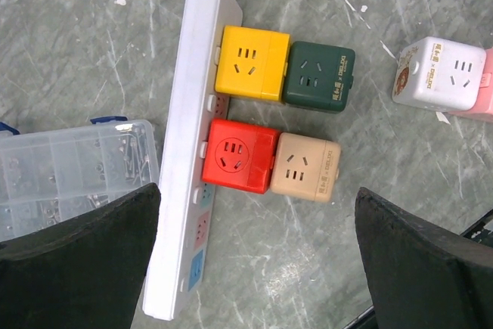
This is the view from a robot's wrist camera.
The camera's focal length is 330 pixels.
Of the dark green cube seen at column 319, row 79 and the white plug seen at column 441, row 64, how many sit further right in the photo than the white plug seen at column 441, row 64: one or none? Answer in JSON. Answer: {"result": "none"}
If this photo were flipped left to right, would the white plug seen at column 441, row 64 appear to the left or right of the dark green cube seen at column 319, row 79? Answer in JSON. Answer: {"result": "left"}
